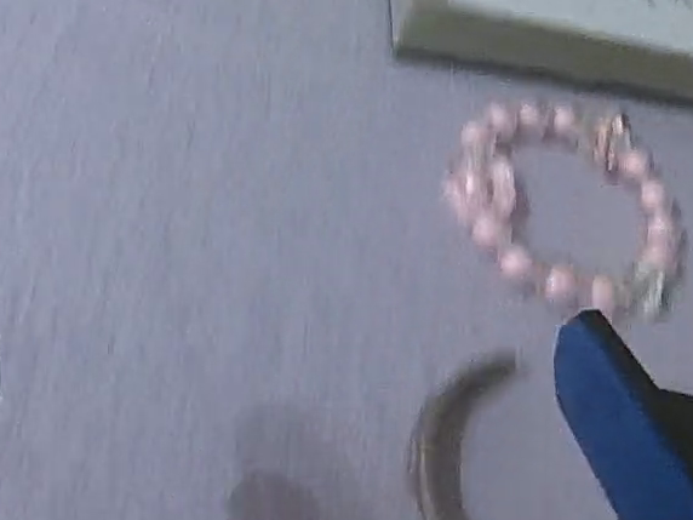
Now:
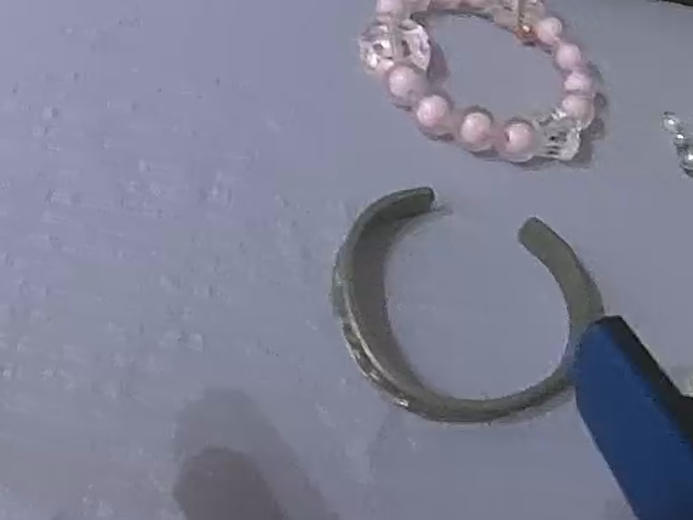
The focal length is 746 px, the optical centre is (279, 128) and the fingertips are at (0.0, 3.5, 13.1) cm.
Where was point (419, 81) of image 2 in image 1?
[503, 228]
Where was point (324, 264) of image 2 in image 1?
[399, 437]
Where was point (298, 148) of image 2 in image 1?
[376, 304]
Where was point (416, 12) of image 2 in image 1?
[500, 143]
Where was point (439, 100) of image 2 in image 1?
[522, 250]
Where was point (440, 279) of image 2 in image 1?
[518, 452]
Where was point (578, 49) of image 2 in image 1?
[662, 187]
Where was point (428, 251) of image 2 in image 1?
[506, 421]
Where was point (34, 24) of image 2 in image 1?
[93, 137]
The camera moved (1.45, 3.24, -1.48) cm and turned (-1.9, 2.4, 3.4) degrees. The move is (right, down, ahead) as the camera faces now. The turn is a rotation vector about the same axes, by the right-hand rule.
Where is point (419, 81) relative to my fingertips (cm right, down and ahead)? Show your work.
In image 1: (503, 228)
Lens distortion: small
Without the rotation = (503, 228) rotated by (1.9, -2.4, -3.4) degrees = (473, 190)
Shift in y = 190 − 81 = 109 px
Pixels from centre = 190 − 128 = 62 px
Depth = (focal length × move down − pixels from centre × move ahead) / shift = (746 × 3.24 − 62 × (-1.48)) / 109 = (2417.04 − (-91.76)) / 109 = 2508.8 / 109 = 23.0 cm
Right of the camera = (x − centre x) × depth / focal length = (419 − 279) × 23.0 / 746 = 4.3 cm
Down from the camera = (y − centre y) × depth / focal length = (81 − 128) × 23.0 / 746 = -1.4 cm
From the fingertips = (right, down, depth) − fingertips = (4.3, -1.4, 23.0) − (0.0, 3.5, 13.1) = (4.3, -4.9, 9.9) cm
Is that point where the fingertips would close? no
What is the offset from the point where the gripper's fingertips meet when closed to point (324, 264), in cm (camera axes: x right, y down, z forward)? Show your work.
In image 1: (399, 437)
Lens distortion: too large to triangulate
Estimated depth ≈ 18.6 cm
Right of the camera = (x − centre x) × depth / focal length = (324 − 279) × 18.6 / 746 = 1.1 cm
Down from the camera = (y − centre y) × depth / focal length = (264 − 128) × 18.6 / 746 = 3.4 cm
From the fingertips = (right, down, depth) − fingertips = (1.1, 3.4, 18.6) − (0.0, 3.5, 13.1) = (1.1, -0.1, 5.5) cm
Is that point where the fingertips would close? no
